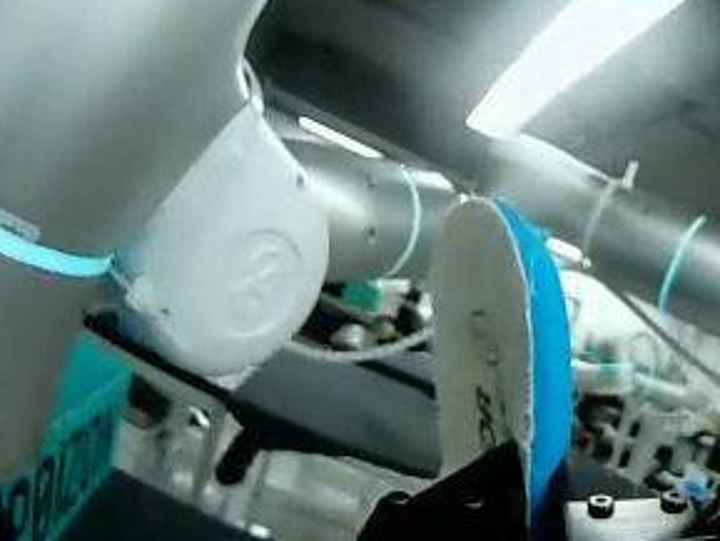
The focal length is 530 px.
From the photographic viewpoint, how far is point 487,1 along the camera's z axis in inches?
106.36

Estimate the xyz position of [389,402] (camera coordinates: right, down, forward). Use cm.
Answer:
(10.6, 53.1, 210.0)

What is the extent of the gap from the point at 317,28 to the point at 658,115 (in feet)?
8.799

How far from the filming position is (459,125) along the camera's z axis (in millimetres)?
4280

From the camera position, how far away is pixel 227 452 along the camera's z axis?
1.256m

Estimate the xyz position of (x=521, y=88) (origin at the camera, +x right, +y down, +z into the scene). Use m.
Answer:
(0.777, -0.923, 2.452)

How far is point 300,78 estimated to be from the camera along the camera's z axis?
441.3 centimetres

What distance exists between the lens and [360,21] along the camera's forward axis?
3576 millimetres

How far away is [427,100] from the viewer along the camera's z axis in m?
4.201

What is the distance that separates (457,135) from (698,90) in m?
2.177

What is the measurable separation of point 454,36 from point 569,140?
3.943 feet

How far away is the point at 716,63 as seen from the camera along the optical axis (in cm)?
209.2

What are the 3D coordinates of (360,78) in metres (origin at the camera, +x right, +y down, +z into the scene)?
(-0.070, -1.643, 4.397)

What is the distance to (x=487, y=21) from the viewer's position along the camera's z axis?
286.6cm

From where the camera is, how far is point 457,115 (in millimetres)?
4191
